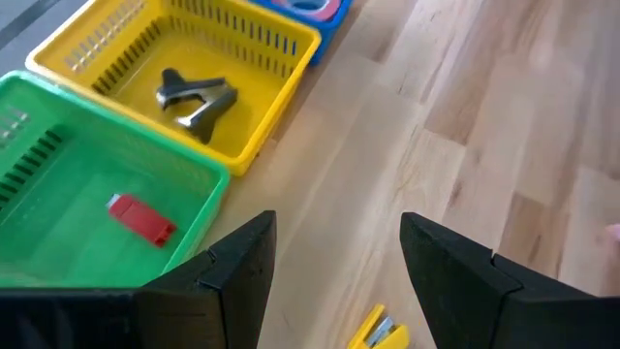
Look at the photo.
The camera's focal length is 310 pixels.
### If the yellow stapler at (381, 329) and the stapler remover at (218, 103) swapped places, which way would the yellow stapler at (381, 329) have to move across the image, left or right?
Left.

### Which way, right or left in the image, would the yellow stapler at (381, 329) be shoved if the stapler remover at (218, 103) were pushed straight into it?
Right.

